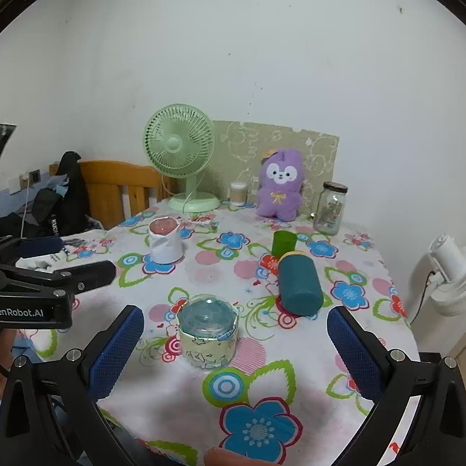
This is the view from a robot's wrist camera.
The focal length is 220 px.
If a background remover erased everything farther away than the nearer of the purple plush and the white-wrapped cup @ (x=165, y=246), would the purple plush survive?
no
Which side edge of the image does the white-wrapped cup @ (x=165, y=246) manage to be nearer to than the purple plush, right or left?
left
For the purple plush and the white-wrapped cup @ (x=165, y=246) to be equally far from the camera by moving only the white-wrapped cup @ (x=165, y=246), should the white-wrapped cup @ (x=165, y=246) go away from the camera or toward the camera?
away from the camera
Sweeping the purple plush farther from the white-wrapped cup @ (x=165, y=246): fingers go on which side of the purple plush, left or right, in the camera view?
left
